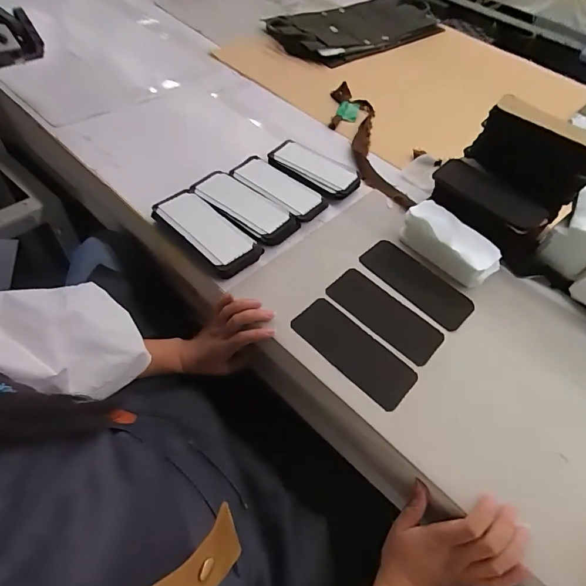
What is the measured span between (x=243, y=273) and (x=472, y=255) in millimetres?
329

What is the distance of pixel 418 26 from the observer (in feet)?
3.45

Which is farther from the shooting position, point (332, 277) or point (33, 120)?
point (33, 120)

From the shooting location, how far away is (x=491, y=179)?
23.98 inches

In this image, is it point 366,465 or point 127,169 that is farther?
point 127,169

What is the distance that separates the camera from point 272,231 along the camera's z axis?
0.55 metres

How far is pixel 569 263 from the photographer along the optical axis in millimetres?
566

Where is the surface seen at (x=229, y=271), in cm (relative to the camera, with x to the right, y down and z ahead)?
(-8.6, -2.9, 50.5)

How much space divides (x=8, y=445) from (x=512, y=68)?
4.387 feet

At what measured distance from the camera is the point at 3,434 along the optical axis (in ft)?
0.80

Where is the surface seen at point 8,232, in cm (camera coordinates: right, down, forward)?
(-50.8, -10.7, 67.0)

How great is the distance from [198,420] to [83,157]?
46.7 centimetres

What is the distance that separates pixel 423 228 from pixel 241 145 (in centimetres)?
34.9

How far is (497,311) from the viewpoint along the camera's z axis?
54.9 cm

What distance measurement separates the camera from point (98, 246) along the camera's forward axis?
0.60 metres

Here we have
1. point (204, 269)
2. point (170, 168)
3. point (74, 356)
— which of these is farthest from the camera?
point (170, 168)

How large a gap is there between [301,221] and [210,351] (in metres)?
0.24

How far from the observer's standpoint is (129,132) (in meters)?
0.65

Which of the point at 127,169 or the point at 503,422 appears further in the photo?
the point at 127,169

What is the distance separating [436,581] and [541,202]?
543 millimetres

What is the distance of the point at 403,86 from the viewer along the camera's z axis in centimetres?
112.1

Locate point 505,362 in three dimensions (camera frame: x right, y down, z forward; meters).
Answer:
(0.297, 0.097, 0.524)

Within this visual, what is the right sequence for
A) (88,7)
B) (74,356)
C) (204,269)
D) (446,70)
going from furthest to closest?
(446,70)
(88,7)
(204,269)
(74,356)
